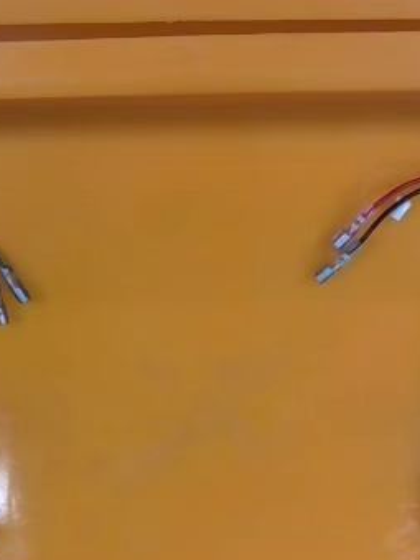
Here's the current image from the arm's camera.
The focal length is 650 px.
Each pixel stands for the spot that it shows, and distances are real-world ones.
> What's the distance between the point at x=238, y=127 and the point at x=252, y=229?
0.040 metres
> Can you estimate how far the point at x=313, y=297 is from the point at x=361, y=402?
0.054 metres
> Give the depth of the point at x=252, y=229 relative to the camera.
0.260 metres
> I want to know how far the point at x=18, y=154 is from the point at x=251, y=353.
0.123 metres
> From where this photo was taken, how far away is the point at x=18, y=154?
0.251 metres
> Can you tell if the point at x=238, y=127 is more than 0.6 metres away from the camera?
No
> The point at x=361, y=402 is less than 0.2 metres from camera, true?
No
